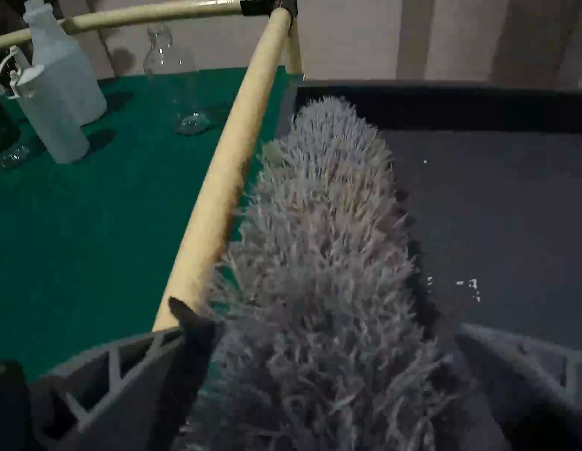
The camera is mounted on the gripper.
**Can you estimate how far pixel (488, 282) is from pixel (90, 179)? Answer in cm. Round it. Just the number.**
46

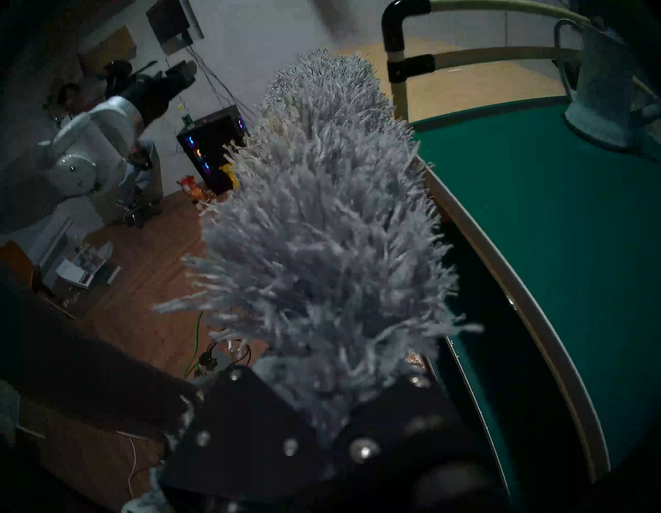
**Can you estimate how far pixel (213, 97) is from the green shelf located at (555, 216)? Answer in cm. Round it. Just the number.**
242

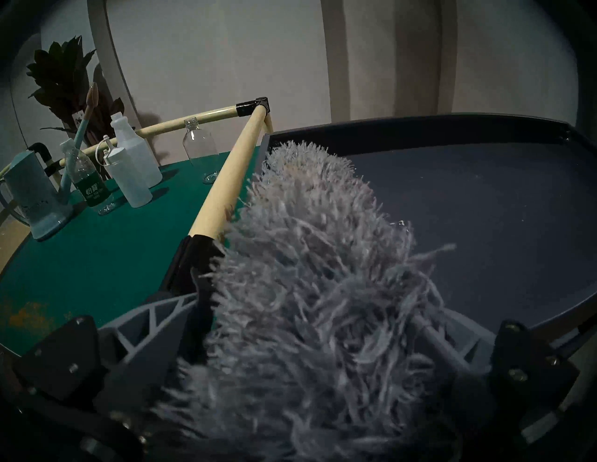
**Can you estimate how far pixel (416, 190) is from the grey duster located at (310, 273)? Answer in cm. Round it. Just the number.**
27

